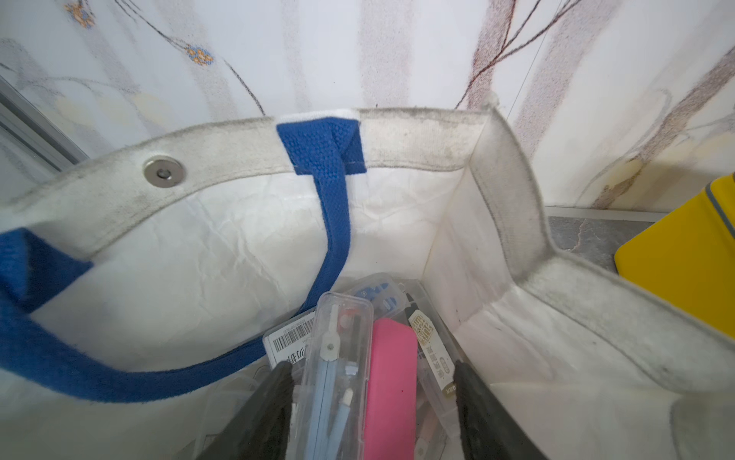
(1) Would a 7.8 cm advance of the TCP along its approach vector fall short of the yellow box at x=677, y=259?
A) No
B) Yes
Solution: B) Yes
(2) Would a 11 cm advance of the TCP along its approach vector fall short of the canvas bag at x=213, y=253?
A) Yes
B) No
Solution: B) No
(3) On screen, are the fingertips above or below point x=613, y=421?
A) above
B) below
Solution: A) above
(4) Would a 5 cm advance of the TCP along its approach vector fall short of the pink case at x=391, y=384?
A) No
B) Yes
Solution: B) Yes
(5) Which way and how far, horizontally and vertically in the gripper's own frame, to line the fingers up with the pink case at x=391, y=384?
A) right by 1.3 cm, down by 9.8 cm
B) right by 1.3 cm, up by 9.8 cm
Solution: A) right by 1.3 cm, down by 9.8 cm
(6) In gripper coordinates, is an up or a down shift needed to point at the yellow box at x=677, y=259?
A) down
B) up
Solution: A) down
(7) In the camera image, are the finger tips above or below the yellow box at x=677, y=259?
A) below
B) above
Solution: A) below
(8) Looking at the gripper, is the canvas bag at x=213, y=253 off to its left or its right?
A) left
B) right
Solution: A) left
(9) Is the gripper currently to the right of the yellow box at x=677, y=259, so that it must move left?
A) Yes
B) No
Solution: B) No
